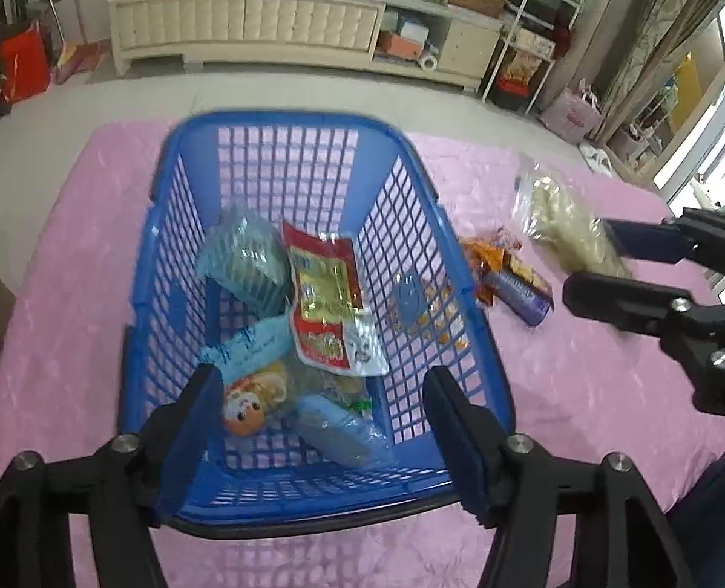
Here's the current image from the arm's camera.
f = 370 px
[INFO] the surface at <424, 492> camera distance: 13.7 cm
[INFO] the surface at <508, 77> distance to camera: 151.4 cm
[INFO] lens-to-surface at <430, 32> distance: 140.1 cm
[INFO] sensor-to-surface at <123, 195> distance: 32.9 cm
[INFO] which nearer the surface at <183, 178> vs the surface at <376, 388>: The surface at <183, 178>
